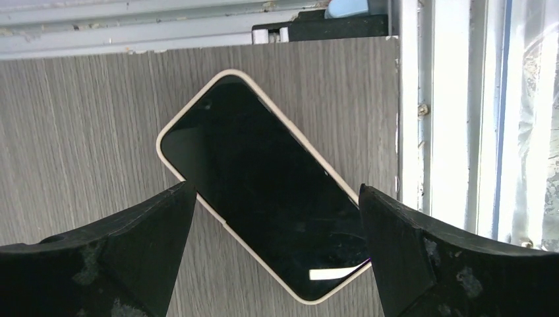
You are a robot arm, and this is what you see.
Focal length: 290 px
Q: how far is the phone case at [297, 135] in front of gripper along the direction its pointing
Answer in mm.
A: 37 mm
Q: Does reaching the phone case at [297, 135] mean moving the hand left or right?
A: right
